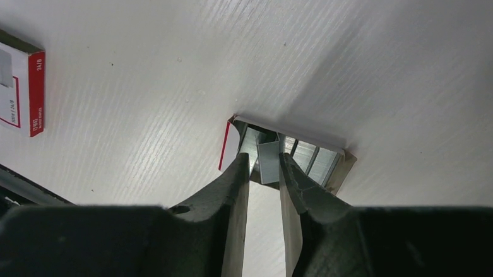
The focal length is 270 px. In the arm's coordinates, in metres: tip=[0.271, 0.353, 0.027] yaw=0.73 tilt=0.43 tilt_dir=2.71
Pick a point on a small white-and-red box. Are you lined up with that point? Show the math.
Small white-and-red box: pixel (21, 55)
Spot straight below the gripper: (263, 157)
Offset right in the picture ≈ -0.146 m
Offset up in the picture ≈ 0.047 m
Picture right, in the arm's axes = (cos(yaw), sin(yaw)) = (cos(0.73), sin(0.73)) = (0.745, 0.667)
Picture up, in the arm's axes = (-sin(yaw), cos(yaw)) = (-0.667, 0.745)
Move = offset right × picture right + offset up × picture up = -0.146 × (0.745, 0.667) + 0.047 × (-0.667, 0.745) = (-0.140, -0.062) m
New position = tip + move = (0.271, 0.353) + (-0.140, -0.062) = (0.131, 0.291) m
Distance to move = √((-0.140)² + (-0.062)²) = 0.153 m
Lined up (within 0.02 m)? 0.153 ≥ 0.02, so no
